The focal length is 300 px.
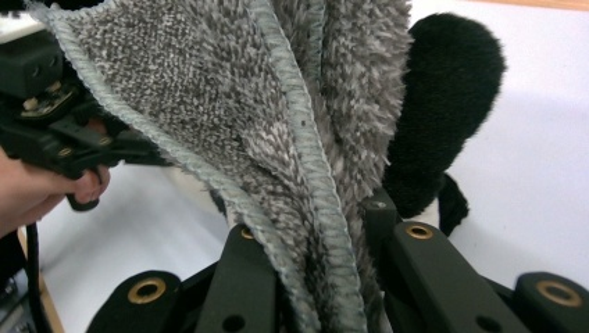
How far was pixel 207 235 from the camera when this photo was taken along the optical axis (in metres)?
0.29

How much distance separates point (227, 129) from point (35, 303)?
0.40 metres

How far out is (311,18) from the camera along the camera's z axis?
0.08 m

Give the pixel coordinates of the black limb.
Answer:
(438, 110)

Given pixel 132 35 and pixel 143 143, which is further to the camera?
pixel 143 143

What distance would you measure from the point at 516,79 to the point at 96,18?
0.29 m

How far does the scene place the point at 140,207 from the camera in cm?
34.3

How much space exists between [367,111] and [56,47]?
9.10 inches

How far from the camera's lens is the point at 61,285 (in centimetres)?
33.4

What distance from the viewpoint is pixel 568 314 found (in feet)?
0.17

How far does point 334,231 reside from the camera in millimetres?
72

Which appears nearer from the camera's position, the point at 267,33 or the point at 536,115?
the point at 267,33

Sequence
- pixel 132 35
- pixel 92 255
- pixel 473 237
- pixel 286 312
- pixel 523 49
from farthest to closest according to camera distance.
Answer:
pixel 92 255, pixel 523 49, pixel 473 237, pixel 132 35, pixel 286 312

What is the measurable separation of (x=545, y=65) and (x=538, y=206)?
4.86 inches

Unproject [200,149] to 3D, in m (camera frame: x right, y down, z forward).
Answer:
(-0.026, -0.005, 0.086)

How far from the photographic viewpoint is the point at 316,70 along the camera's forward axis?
0.278 feet

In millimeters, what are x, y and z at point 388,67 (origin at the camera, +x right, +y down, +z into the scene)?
(27, -28, 85)

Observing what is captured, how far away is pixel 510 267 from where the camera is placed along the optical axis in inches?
7.57
